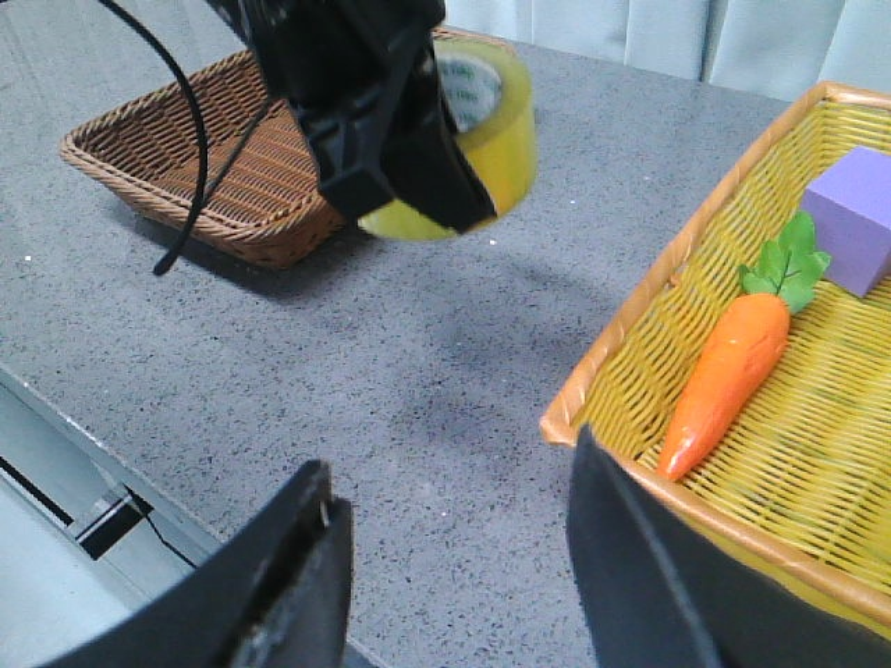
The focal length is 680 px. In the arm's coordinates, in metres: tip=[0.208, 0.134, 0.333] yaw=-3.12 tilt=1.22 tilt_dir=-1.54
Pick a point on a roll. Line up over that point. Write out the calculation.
Roll: at (467, 132)
Spot straight below the gripper: below the picture
Error right in the picture ≈ 0.008 m
Error up in the picture ≈ 0.232 m
Picture right, in the arm's axes = (cos(yaw), sin(yaw)) = (cos(-3.12), sin(-3.12)) = (-1.000, -0.022)
Picture up, in the arm's axes = (-sin(yaw), cos(yaw)) = (0.022, -1.000)
Move = error right * picture right + error up * picture up = 0.008 * (-1.000, -0.022) + 0.232 * (0.022, -1.000) = (-0.003, -0.232) m
Target = tip + move = (0.208, 0.134) + (-0.003, -0.232) = (0.205, -0.098) m
Distance to move = sqrt((-0.003)^2 + (-0.232)^2) = 0.232 m
Lined up to begin with (within 0.02 m)? 0.232 >= 0.02, so no
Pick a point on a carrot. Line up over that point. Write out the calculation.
Carrot: at (724, 368)
Spot straight below the gripper: below the picture
Error right in the picture ≈ 0.140 m
Error up in the picture ≈ 0.198 m
Picture right, in the arm's axes = (cos(yaw), sin(yaw)) = (cos(-3.12), sin(-3.12)) = (-1.000, -0.022)
Picture up, in the arm's axes = (-sin(yaw), cos(yaw)) = (0.022, -1.000)
Move = error right * picture right + error up * picture up = 0.140 * (-1.000, -0.022) + 0.198 * (0.022, -1.000) = (-0.136, -0.201) m
Target = tip + move = (0.208, 0.134) + (-0.136, -0.201) = (0.072, -0.067) m
Distance to move = sqrt((-0.136)^2 + (-0.201)^2) = 0.243 m
Lined up to begin with (within 0.02 m)? 0.243 >= 0.02, so no
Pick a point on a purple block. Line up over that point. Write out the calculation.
Purple block: at (849, 215)
Spot straight below the gripper: below the picture
Error right in the picture ≈ 0.235 m
Error up in the picture ≈ 0.287 m
Picture right, in the arm's axes = (cos(yaw), sin(yaw)) = (cos(-3.12), sin(-3.12)) = (-1.000, -0.022)
Picture up, in the arm's axes = (-sin(yaw), cos(yaw)) = (0.022, -1.000)
Move = error right * picture right + error up * picture up = 0.235 * (-1.000, -0.022) + 0.287 * (0.022, -1.000) = (-0.229, -0.292) m
Target = tip + move = (0.208, 0.134) + (-0.229, -0.292) = (-0.021, -0.158) m
Distance to move = sqrt((-0.229)^2 + (-0.292)^2) = 0.371 m
Lined up to begin with (within 0.02 m)? 0.371 >= 0.02, so no
